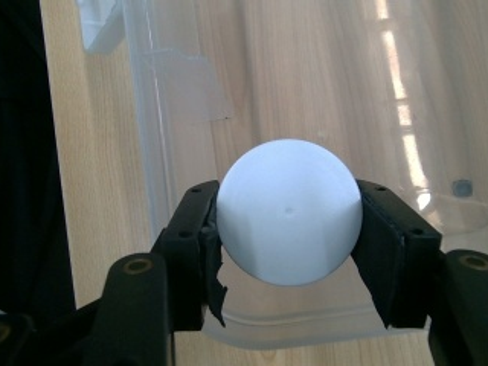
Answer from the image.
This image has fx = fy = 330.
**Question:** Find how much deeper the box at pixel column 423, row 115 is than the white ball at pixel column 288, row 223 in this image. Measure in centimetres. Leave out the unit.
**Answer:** 11.8

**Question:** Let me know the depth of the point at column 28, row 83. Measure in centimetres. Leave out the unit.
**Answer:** 26.9

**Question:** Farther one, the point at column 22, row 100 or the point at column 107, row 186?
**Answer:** point at column 22, row 100

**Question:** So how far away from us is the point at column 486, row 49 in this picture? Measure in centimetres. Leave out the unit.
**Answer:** 19.6

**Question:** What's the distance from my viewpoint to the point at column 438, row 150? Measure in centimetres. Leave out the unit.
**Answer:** 19.7

